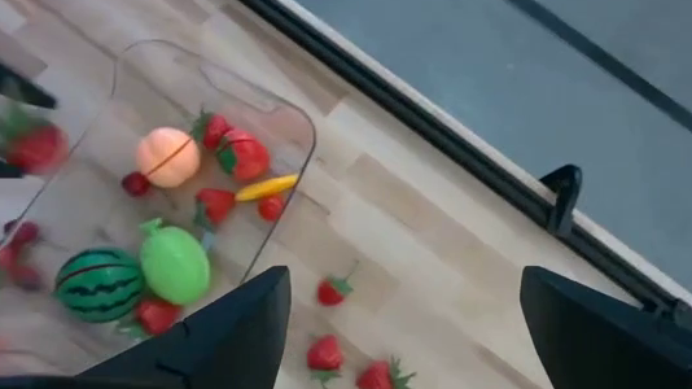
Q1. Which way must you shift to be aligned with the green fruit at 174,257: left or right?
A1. Left, judging by the image.

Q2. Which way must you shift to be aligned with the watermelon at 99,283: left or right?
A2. Left, judging by the image.

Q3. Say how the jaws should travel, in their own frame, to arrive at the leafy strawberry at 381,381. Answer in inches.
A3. You'd move 0.3 inches left, 8.4 inches down and 7.8 inches forward.

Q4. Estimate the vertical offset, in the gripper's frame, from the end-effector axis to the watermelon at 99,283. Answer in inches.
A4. The up/down move of the end effector in its own frame that lines it up with the watermelon at 99,283 is 4.4 inches down.

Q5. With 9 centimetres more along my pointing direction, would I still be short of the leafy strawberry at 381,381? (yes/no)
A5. Yes

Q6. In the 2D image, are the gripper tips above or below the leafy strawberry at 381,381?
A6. The gripper tips appear above the leafy strawberry at 381,381 in the 2D image.

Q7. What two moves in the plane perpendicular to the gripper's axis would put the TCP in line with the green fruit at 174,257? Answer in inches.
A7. Aligning the claw with the green fruit at 174,257 in gripper coordinates takes 7.3 inches left and 4.2 inches down.

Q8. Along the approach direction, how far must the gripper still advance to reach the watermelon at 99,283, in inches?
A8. Around 7.5 inches forward.

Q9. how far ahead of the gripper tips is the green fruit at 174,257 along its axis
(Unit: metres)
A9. Around 0.226 metres to go.

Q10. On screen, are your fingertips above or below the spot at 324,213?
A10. The fingertips appear below the spot at 324,213 in the picture.

